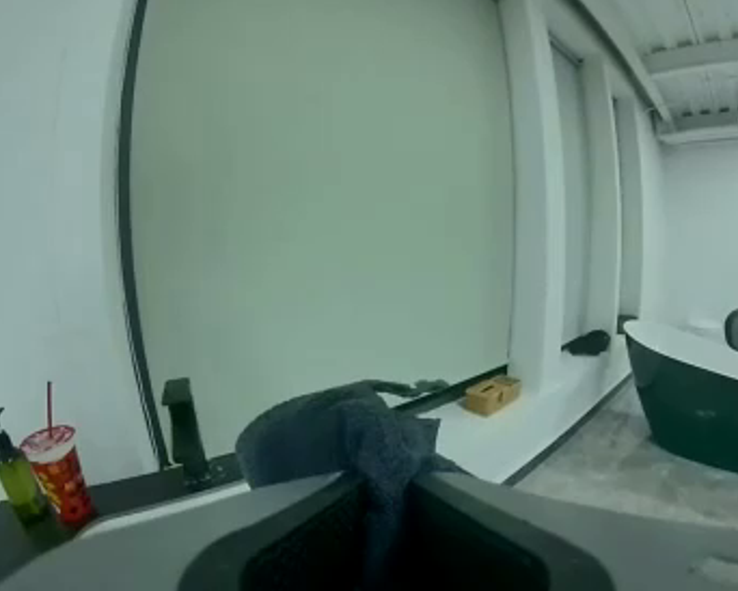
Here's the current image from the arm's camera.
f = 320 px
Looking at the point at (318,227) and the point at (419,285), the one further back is the point at (419,285).
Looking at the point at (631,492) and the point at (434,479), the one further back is the point at (631,492).
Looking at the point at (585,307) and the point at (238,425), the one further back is the point at (585,307).
